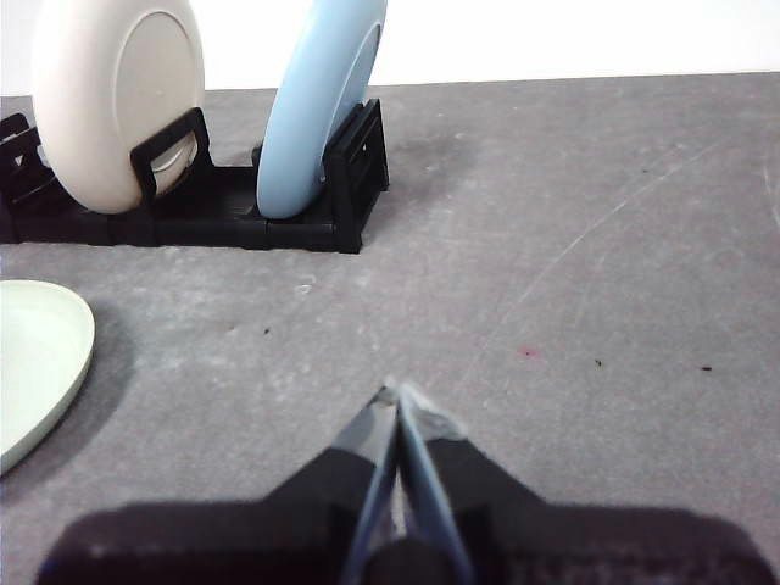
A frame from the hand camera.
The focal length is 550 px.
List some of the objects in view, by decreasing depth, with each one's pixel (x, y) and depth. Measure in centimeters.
- black dish rack: [212, 205]; 47.6 cm
- cream plate: [109, 76]; 35.8 cm
- cream plate: [48, 330]; 34.7 cm
- light blue plate: [329, 71]; 32.4 cm

